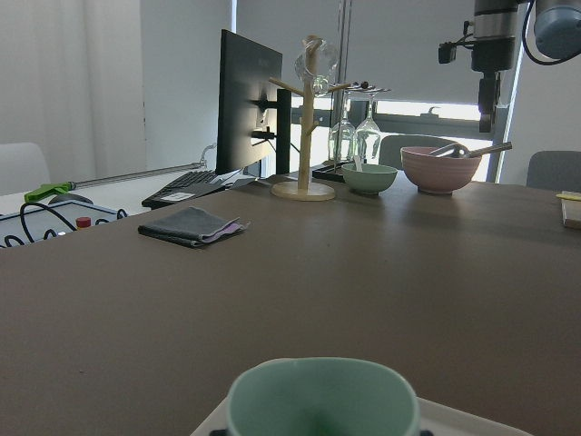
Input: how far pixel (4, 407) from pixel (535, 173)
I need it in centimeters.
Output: 225.6
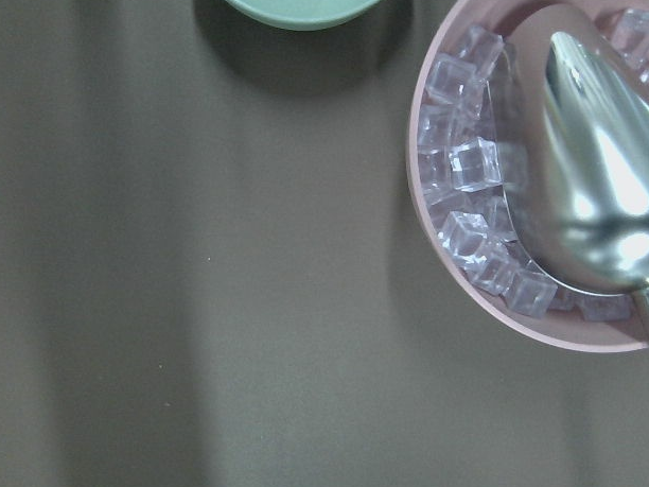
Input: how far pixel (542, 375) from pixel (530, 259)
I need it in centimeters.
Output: 11.9
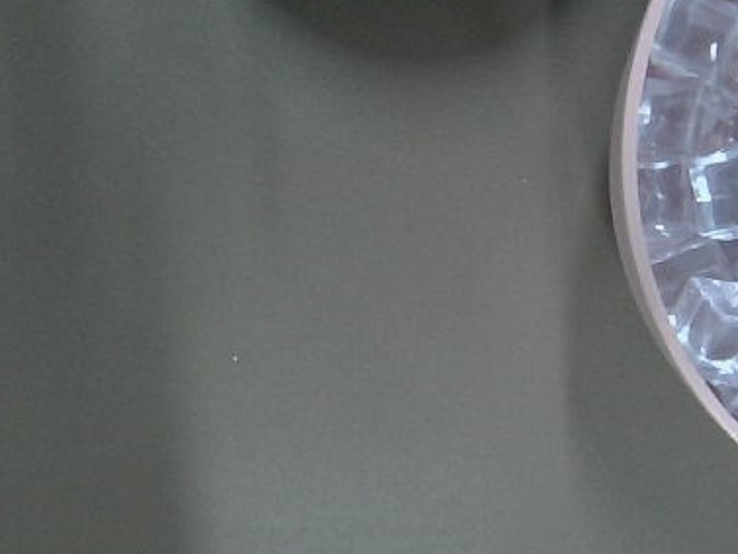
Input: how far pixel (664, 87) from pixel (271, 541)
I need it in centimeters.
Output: 19.5
